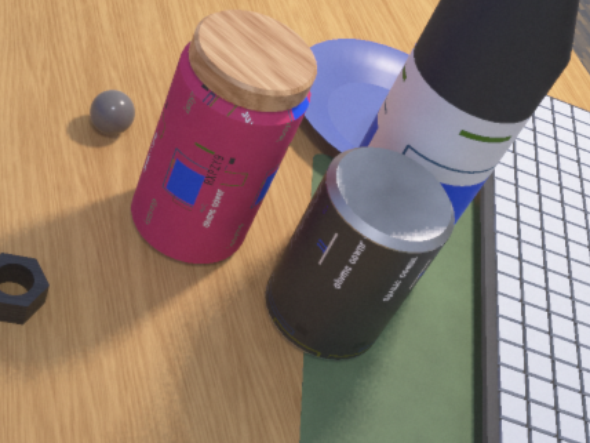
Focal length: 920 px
depth reading for the keyboard at <570, 371>: 58.3 cm
depth reading for the can at <357, 251>: 47.5 cm
depth reading for the jar at <222, 134>: 47.5 cm
depth reading for the spot at <175, 232>: 53.1 cm
depth reading for the spot at <466, 163>: 51.6 cm
depth reading for the spot at <557, 200>: 69.8 cm
the spot at <476, 414> vs the spot at <73, 391> nearer camera: the spot at <73, 391>
the spot at <73, 391> distance from the can at <357, 251>: 16.2 cm
